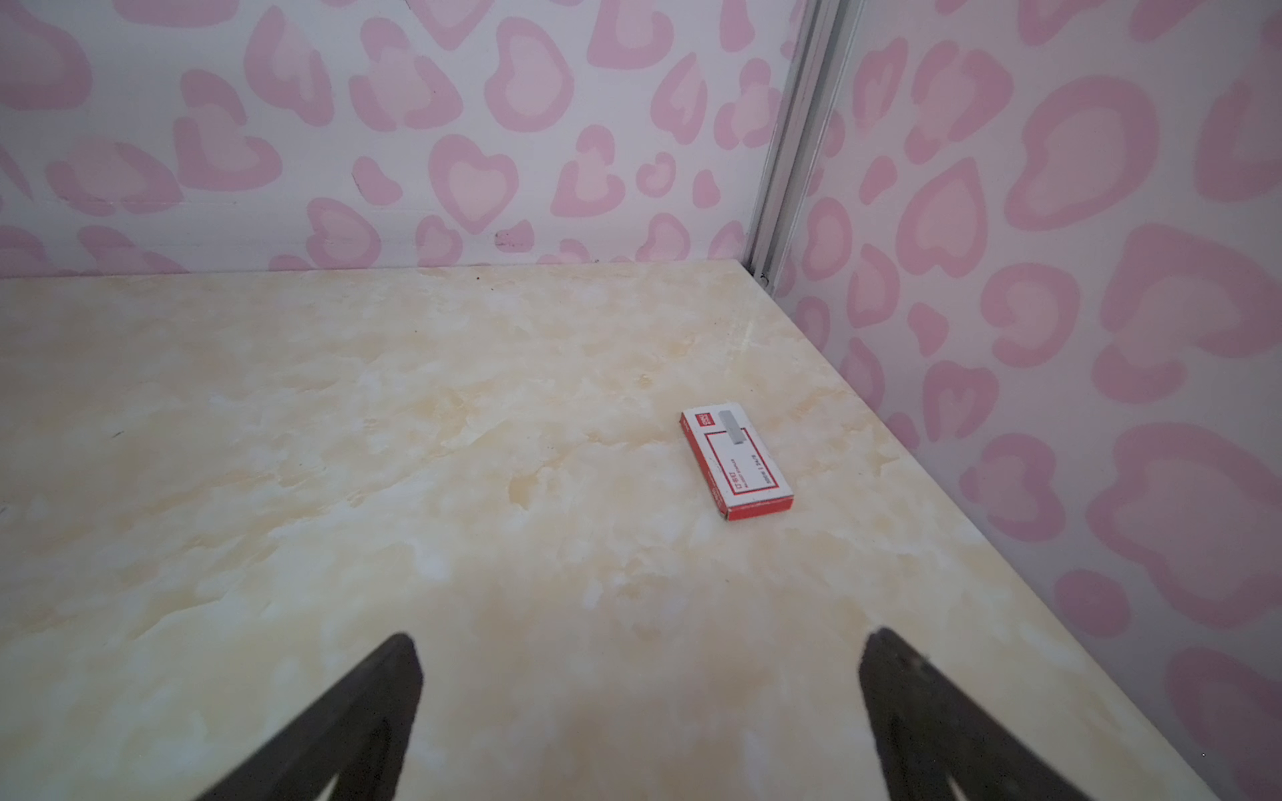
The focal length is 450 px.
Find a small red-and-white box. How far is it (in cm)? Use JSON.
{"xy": [750, 488], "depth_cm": 23.9}
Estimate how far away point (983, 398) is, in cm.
30.5
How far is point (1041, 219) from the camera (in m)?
0.264
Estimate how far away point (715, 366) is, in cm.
33.3
